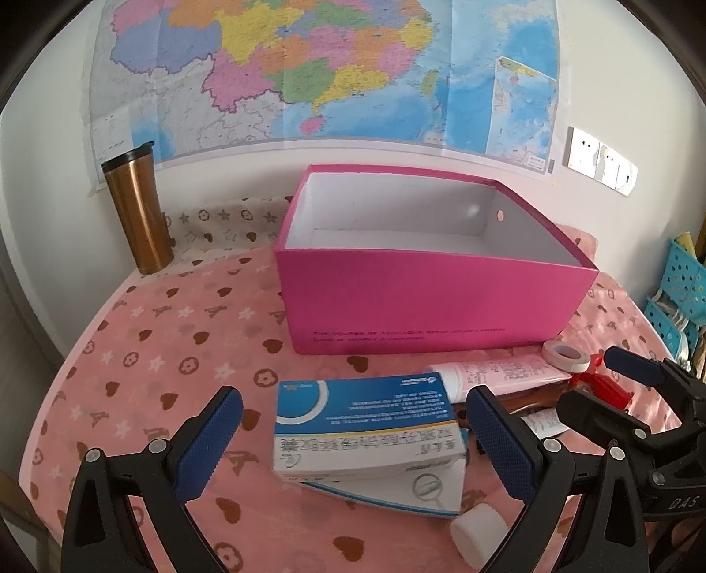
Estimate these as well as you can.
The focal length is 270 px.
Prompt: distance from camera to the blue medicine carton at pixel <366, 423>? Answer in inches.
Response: Estimated at 5.7 inches.

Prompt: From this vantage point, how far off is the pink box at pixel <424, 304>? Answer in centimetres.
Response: 20.0 centimetres from the camera.

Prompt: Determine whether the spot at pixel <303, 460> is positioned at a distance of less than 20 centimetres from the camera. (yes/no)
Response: yes

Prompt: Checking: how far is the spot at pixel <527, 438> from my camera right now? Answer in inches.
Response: Roughly 2.6 inches.

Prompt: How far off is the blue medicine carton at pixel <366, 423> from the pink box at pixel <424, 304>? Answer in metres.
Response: Close to 0.099 metres.

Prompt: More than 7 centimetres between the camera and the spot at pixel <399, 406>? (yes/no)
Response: yes

